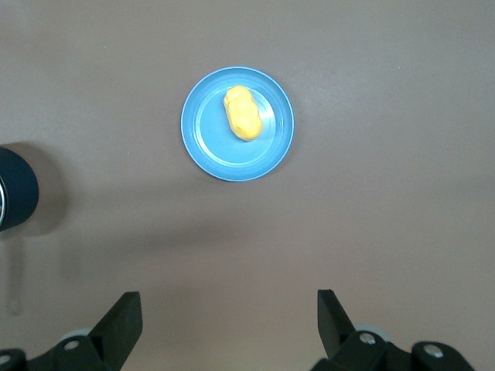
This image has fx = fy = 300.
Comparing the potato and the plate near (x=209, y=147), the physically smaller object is the potato.
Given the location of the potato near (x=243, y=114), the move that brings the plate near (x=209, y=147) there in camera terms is 6.1 centimetres right, 4.9 centimetres up and 4.8 centimetres back.
